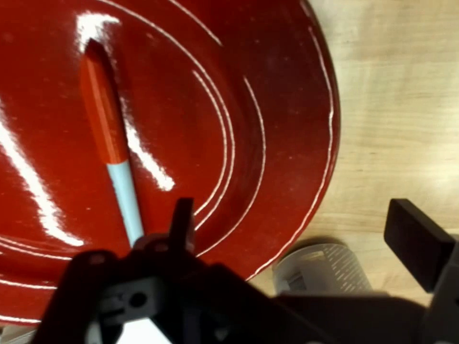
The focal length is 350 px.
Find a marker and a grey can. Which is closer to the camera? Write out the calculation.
Marker: at (104, 110), depth ≈ 14.8 cm
Grey can: at (317, 267), depth ≈ 24.0 cm
Compare the depths: 14.8 < 24.0
Answer: marker
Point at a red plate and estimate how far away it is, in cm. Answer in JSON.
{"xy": [283, 95], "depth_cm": 15.2}
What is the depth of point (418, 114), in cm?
18.9
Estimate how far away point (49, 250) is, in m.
0.213
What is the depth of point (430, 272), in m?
0.128
